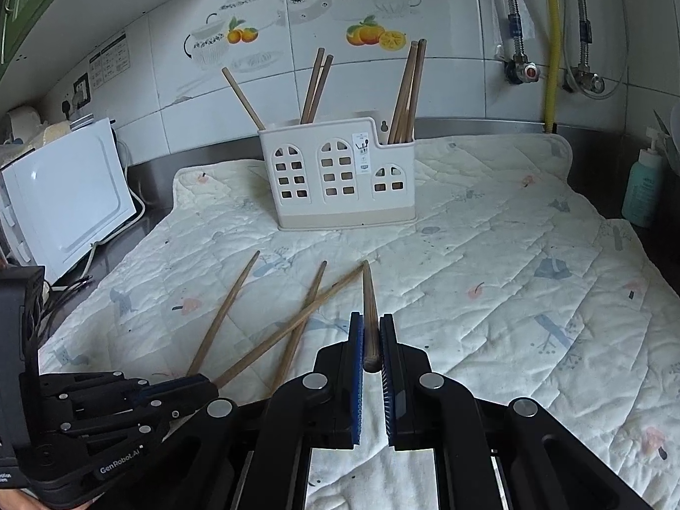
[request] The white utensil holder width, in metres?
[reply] 0.185 meters
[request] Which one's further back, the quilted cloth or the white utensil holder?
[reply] the white utensil holder
